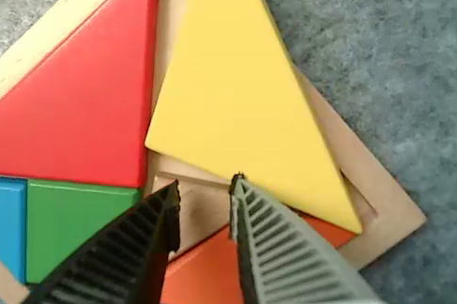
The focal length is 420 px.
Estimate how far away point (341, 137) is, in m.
0.124
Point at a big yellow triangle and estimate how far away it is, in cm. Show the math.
Location: (232, 114)
Edges: (149, 130), (292, 68)
Apparent size = √((292 - 149)² + (130 - 68)²) = 156 px
Physical size ≈ 4.5 cm
Distance from the camera = focal length × physical size / apparent size = 420 × 4.5 / 156 = 12.1 cm
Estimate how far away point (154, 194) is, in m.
0.119
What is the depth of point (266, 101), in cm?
12.0
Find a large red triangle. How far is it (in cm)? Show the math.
Location: (73, 121)
Edges: (42, 61), (145, 170)
Apparent size = √((145 - 42)² + (170 - 61)²) = 150 px
Physical size ≈ 4.5 cm
Distance from the camera = focal length × physical size / apparent size = 420 × 4.5 / 150 = 12.6 cm
